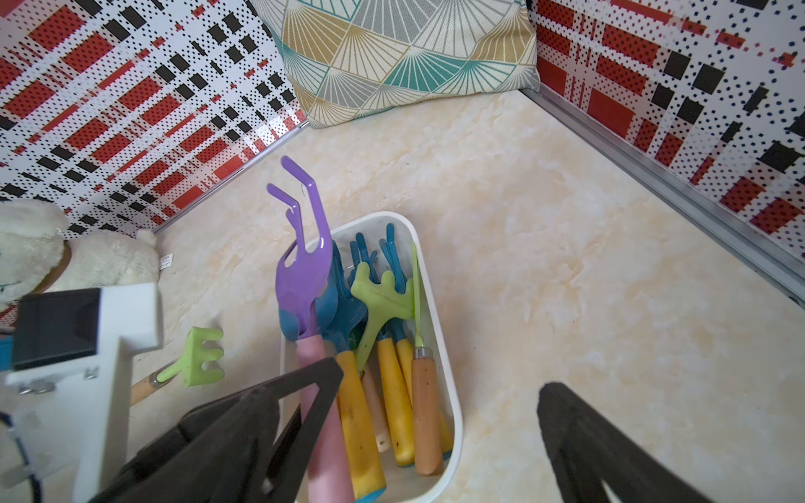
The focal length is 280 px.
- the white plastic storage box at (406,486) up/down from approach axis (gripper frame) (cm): down 16
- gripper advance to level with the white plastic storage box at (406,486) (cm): 5
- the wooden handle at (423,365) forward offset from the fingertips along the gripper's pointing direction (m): 0.12
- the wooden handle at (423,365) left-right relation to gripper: right
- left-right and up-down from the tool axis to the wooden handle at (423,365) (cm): right 1, then down 11
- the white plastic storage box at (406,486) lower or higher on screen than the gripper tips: lower
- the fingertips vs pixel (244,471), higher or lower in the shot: higher
